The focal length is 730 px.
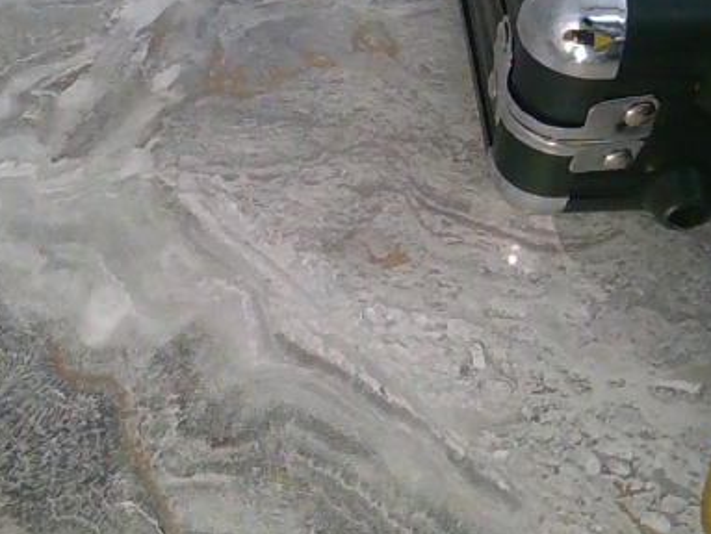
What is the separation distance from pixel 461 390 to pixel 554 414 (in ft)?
0.06

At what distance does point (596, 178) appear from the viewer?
153mm

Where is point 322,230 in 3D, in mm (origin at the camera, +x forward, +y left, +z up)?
(176, 8, 9)

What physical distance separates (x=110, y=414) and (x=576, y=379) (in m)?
0.10

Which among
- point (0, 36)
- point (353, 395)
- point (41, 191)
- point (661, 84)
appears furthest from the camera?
point (0, 36)

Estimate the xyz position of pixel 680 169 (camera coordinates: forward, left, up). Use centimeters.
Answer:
(14.9, -6.6, 2.0)

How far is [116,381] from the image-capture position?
0.514 feet

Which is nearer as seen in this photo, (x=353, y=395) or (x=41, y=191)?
(x=353, y=395)

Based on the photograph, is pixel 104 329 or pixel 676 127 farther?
pixel 104 329

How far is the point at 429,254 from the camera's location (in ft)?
0.57

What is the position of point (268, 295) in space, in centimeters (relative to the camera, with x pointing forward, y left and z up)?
(16.7, 2.0, -0.6)

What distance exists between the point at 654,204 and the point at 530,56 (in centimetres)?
4.4

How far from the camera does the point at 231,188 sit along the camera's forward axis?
0.18 m

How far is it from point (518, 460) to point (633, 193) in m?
0.06

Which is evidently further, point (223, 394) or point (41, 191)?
point (41, 191)

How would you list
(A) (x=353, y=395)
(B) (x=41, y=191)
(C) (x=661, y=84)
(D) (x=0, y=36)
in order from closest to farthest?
(C) (x=661, y=84), (A) (x=353, y=395), (B) (x=41, y=191), (D) (x=0, y=36)

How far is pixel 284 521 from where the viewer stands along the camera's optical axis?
0.14 m

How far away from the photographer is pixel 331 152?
0.19 m

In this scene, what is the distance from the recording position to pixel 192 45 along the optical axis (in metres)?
0.21

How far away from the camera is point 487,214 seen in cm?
17.8

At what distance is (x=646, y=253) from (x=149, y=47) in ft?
0.49

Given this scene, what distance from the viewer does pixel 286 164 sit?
0.19m
